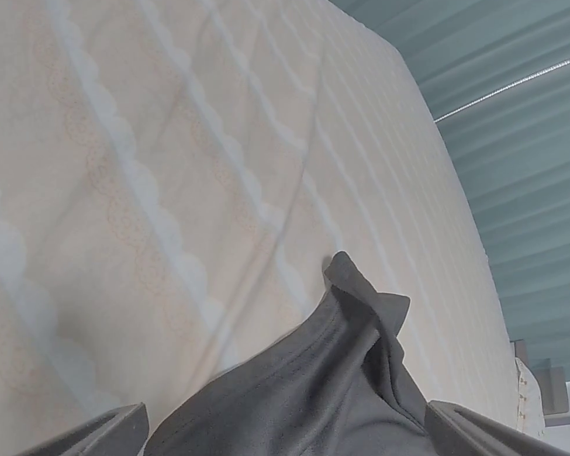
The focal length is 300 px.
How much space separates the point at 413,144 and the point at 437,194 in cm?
13.0

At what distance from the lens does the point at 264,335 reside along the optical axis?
0.586 feet

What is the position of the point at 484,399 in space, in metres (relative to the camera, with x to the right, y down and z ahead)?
(0.458, 0.379, 0.543)

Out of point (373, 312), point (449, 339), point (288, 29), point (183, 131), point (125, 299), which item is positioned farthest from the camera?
point (449, 339)

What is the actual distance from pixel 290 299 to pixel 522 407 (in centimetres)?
140.7

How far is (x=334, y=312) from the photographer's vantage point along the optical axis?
23.0 cm

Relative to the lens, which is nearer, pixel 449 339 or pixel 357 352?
pixel 357 352

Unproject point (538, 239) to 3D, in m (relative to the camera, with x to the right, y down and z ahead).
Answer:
(1.226, 0.027, 1.200)

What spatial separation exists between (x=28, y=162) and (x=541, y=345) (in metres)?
2.16

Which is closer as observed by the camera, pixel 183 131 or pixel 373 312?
pixel 183 131

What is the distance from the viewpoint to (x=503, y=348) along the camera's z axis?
0.92 metres

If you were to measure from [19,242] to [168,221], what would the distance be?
75 millimetres

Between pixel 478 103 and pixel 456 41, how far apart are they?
29.4cm

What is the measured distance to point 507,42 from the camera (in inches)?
40.41

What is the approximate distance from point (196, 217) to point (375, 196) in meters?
0.26

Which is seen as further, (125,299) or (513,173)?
(513,173)

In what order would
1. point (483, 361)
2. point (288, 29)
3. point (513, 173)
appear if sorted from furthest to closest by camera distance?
1. point (513, 173)
2. point (483, 361)
3. point (288, 29)

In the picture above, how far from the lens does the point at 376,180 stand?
391 millimetres

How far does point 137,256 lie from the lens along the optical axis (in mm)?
141

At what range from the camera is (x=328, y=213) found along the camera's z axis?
0.908ft

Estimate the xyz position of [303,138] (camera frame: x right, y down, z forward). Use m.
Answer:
(0.017, -0.085, 0.284)

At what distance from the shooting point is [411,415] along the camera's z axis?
0.867ft

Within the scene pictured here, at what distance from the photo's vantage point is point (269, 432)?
5.68 inches
